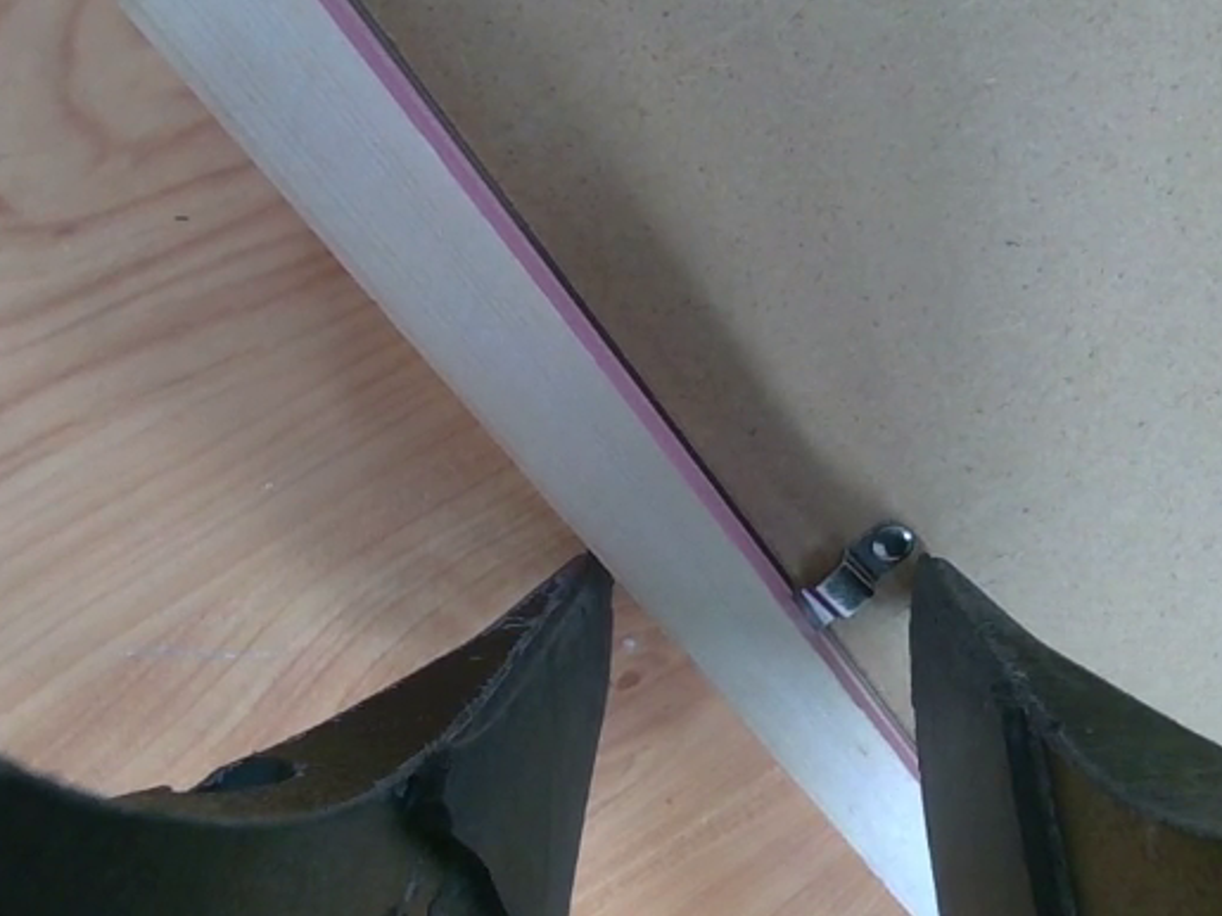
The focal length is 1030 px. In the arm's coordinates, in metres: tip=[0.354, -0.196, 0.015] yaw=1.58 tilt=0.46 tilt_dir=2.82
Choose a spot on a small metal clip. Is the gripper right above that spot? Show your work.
Small metal clip: pixel (883, 546)
Where the gripper would land: (756, 575)
Offset right in the picture ≈ 0.018 m
Offset up in the picture ≈ 0.004 m
Picture right, in the arm's axes = (cos(yaw), sin(yaw)) = (cos(1.58), sin(1.58)) = (-0.009, 1.000)
Picture up, in the arm's axes = (-sin(yaw), cos(yaw)) = (-1.000, -0.009)
Move = offset right × picture right + offset up × picture up = 0.018 × (-0.009, 1.000) + 0.004 × (-1.000, -0.009) = (-0.004, 0.018) m
Target = tip + move = (0.354, -0.196) + (-0.004, 0.018) = (0.350, -0.178) m
Distance to move = √((-0.004)² + 0.018²) = 0.018 m
Lined up (within 0.02 m)? 0.018 < 0.02, so yes
